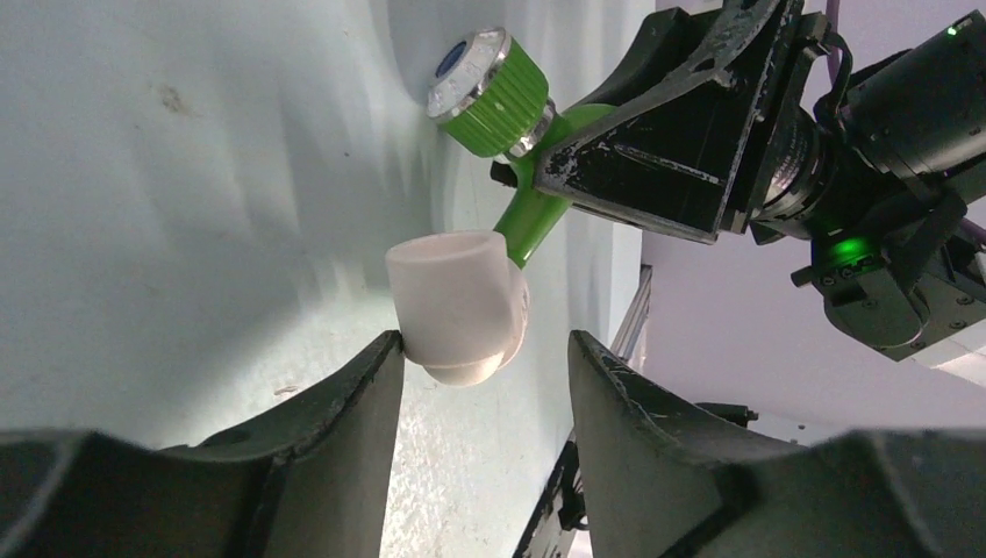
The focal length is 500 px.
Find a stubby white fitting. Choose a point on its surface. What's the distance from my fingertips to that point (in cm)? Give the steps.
Where the fingertips would meet: at (488, 339), depth ≈ 14.9 cm
Stubby white fitting: at (457, 279), depth ≈ 12.5 cm
Forward = object depth - fingertip depth = 12.5 - 14.9 = -2.4 cm
Right of the fingertips ≈ -0.7 cm
Down from the fingertips ≈ -1.8 cm
Distance = √(forward² + right² + down²) = √((-2.4)² + (-0.7)² + (-1.8)²) = 3.1 cm
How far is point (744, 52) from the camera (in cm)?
18.8
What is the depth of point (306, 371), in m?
0.145
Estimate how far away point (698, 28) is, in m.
0.225
